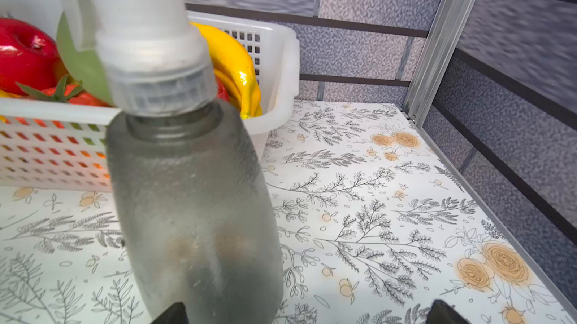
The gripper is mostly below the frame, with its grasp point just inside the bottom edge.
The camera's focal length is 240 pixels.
From the jaws, how far left or right is the fruit basket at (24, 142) (centimeters)? A rough figure will do.
left by 21 centimetres
Is the fruit basket still farther away than 18 centimetres along the line the tool tip is pointing?
nope
Give the up/down error between the gripper's forward axis and the fruit basket, measured in the wrist camera view. Use centimeters. A rough figure will do.
up by 3 centimetres
